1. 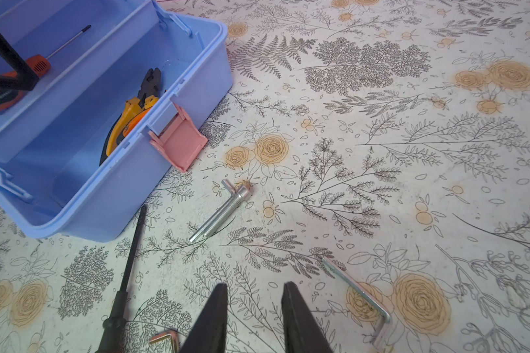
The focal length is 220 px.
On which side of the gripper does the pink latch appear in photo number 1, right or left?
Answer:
left
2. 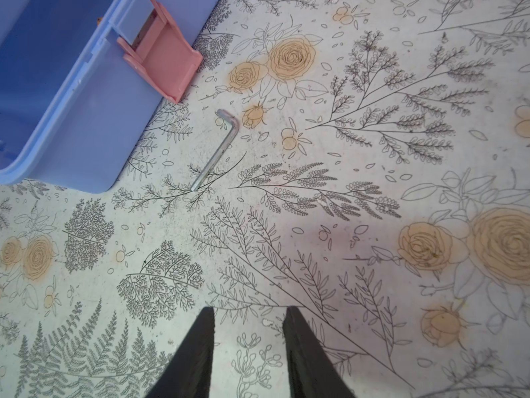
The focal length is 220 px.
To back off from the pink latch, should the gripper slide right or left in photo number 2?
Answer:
right
